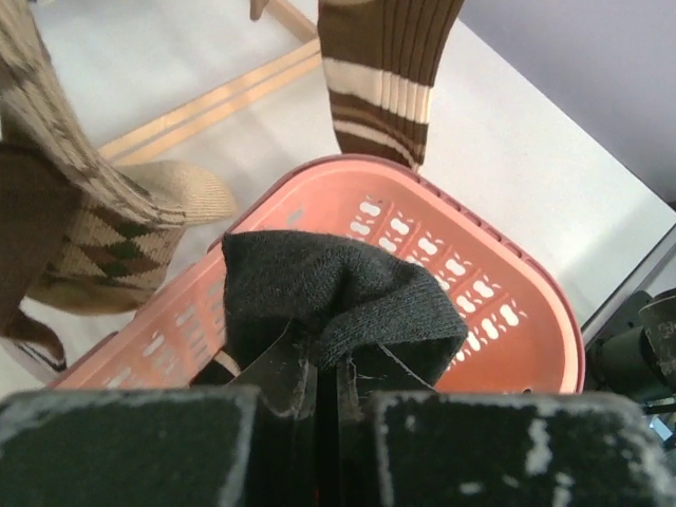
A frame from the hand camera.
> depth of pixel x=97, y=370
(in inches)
8.0 in
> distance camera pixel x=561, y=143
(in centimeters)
57.4 cm
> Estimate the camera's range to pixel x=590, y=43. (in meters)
0.595 m
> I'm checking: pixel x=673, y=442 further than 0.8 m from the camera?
no
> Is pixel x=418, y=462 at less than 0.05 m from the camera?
yes
